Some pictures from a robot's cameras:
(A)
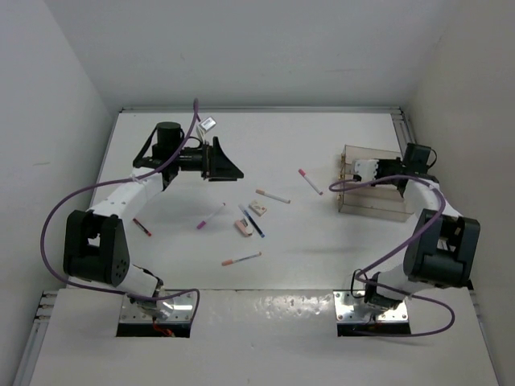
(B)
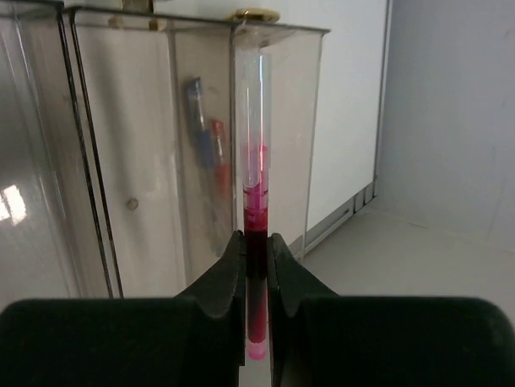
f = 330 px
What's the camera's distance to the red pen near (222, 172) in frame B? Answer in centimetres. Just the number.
27.1
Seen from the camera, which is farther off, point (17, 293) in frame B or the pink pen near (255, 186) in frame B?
point (17, 293) in frame B
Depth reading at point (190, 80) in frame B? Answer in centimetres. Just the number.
22.9
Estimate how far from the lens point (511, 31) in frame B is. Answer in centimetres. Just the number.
36.5
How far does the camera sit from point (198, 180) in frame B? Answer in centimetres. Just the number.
25.7
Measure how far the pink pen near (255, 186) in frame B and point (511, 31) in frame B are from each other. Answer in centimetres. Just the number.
41.6
